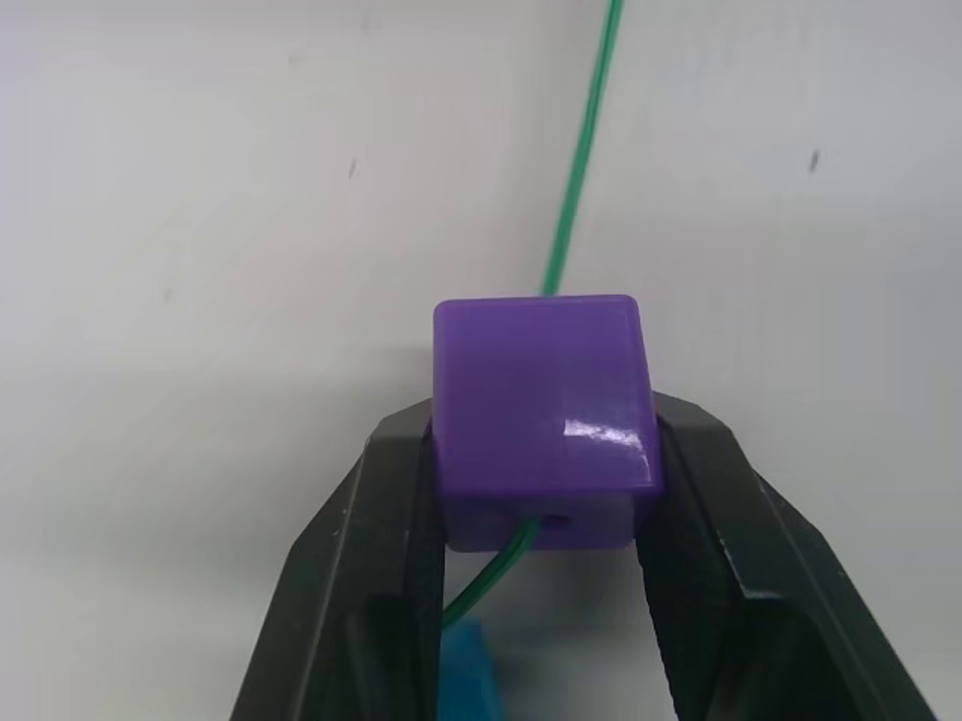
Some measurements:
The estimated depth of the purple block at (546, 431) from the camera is 7.5 cm.
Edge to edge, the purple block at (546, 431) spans 2.9 cm.
